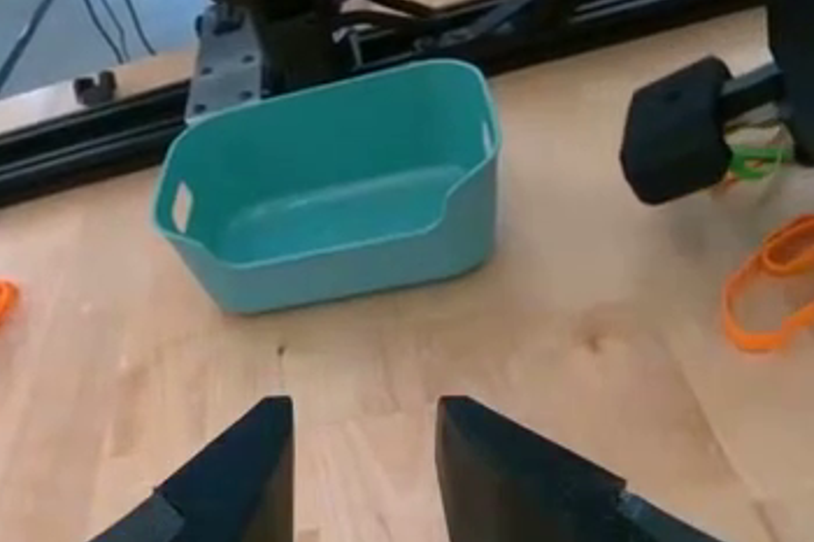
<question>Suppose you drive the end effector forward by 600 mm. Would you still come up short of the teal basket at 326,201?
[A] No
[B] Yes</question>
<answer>A</answer>
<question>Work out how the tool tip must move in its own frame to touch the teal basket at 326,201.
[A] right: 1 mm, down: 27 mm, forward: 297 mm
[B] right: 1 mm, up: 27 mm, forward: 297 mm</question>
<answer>A</answer>
